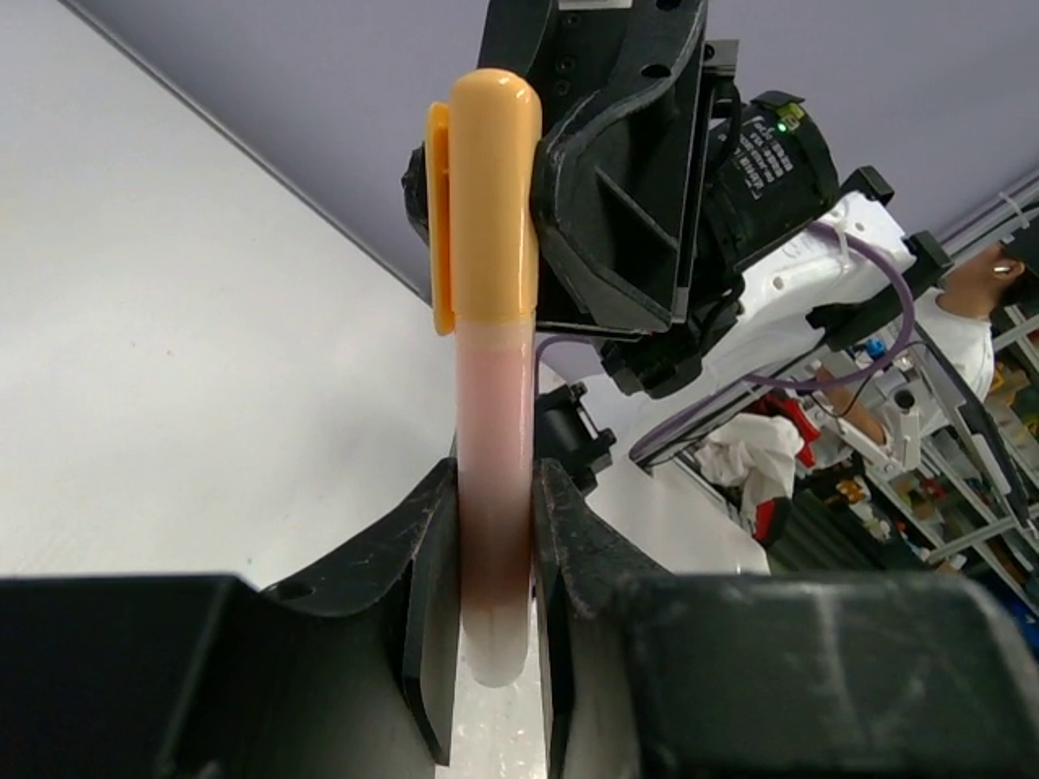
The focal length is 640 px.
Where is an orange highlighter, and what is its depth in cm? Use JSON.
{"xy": [481, 137], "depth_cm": 10.0}
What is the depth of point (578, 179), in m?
0.117
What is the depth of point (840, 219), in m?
0.399
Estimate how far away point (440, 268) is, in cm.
11.2
